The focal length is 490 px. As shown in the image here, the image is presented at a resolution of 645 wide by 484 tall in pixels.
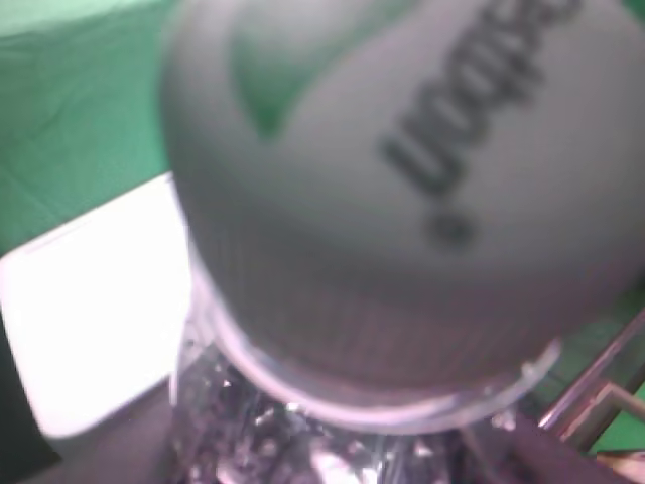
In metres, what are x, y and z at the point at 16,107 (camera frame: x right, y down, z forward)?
(-0.227, -0.088, 0.372)

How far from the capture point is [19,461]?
43.6 cm

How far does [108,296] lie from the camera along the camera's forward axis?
309 mm

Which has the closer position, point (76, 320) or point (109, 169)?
point (76, 320)

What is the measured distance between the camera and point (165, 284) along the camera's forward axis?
0.31 m

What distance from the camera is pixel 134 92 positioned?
426mm

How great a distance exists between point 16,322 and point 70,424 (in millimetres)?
125

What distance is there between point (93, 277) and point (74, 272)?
0.02m

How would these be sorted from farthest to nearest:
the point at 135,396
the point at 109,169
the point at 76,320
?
1. the point at 109,169
2. the point at 76,320
3. the point at 135,396

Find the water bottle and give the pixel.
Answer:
[403, 202]

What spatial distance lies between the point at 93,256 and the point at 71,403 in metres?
0.15

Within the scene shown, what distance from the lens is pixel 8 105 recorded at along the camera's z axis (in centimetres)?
36.8

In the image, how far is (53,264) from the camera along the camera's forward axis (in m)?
0.36

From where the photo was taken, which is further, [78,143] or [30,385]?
[78,143]

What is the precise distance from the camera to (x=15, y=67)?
1.200 feet

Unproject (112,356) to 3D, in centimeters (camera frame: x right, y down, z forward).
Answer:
(-10.8, 6.7, 25.6)

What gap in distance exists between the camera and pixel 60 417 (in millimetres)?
220
